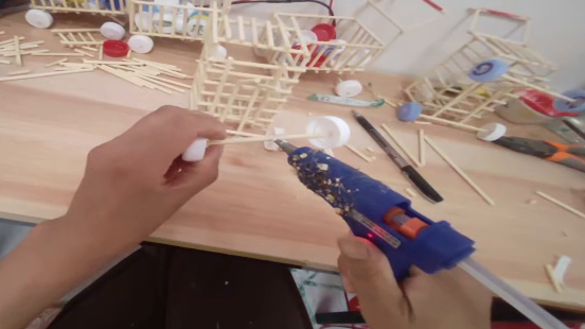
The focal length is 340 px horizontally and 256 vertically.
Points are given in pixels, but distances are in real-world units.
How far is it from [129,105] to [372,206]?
0.894 feet

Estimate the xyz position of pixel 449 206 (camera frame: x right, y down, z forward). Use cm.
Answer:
(15.2, 5.3, 41.5)

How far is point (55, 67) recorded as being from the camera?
31.3 cm

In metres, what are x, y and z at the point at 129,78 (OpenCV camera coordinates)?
(-0.187, -0.131, 0.347)

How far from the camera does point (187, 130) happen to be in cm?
16.8

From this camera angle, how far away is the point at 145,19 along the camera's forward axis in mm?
348

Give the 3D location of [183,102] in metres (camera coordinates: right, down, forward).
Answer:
(-0.123, -0.094, 0.363)

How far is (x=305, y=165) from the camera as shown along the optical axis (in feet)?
0.69

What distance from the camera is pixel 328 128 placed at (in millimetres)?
268

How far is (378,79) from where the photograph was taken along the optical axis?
54.5 cm

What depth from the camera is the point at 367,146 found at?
0.43m

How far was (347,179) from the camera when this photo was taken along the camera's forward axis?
7.75 inches

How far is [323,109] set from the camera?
1.465ft

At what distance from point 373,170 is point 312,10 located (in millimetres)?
291

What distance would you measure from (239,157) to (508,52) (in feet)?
1.10
